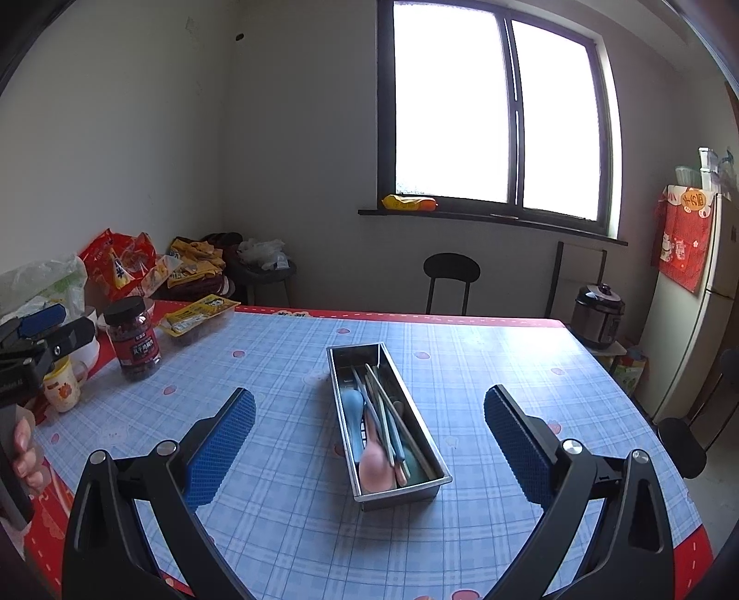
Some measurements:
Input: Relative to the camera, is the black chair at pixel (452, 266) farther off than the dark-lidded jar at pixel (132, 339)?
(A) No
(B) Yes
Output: (B)
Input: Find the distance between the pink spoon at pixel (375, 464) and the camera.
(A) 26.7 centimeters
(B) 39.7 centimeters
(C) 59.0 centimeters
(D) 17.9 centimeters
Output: (A)
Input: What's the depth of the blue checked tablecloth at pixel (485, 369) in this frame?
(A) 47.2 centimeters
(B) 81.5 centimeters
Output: (A)
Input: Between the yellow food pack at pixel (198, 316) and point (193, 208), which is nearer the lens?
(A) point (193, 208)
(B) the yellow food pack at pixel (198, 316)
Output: (B)
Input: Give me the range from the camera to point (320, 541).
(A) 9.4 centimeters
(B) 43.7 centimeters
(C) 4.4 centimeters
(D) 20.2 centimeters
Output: (D)
